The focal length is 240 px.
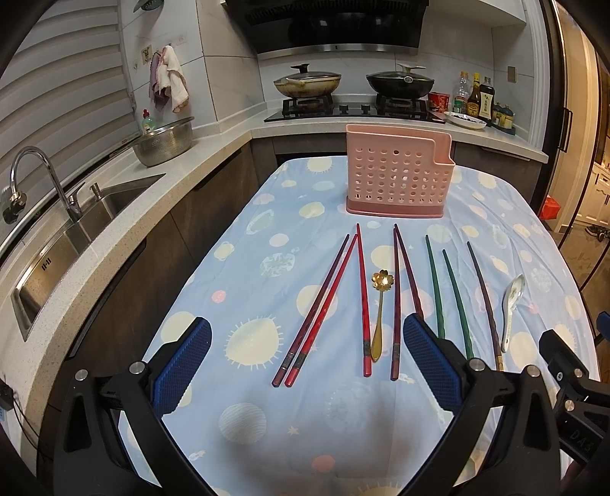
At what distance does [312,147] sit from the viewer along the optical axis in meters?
0.847

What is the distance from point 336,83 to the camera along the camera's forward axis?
0.889 meters

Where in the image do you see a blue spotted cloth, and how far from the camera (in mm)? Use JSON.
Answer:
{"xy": [267, 267], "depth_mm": 331}

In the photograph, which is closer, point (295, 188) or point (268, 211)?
point (268, 211)

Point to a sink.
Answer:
(76, 237)

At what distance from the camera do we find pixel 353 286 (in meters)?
0.292

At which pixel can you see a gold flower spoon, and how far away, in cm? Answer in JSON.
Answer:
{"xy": [379, 317], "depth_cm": 25.4}

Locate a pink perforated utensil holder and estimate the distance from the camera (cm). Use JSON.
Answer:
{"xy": [398, 179], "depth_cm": 34.9}

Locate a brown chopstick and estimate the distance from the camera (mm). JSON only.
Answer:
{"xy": [485, 297], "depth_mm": 243}

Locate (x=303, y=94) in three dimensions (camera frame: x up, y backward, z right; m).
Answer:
(0.686, -0.889, -0.006)

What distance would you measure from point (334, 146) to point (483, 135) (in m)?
0.623

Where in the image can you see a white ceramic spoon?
(511, 309)

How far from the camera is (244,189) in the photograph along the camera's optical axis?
34.12 inches

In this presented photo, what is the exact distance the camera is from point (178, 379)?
0.071 meters

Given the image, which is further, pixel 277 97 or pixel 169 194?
pixel 277 97

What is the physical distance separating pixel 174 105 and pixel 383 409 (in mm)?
1091

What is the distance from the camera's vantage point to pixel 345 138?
31.40 inches

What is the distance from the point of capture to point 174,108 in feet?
2.379

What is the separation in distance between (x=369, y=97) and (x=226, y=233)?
1212 mm

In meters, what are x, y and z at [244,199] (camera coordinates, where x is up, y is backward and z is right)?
(0.186, -0.878, -0.233)

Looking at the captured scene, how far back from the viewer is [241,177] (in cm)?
84.0

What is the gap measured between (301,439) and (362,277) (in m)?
0.209

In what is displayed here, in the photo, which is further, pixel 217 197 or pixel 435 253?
pixel 217 197
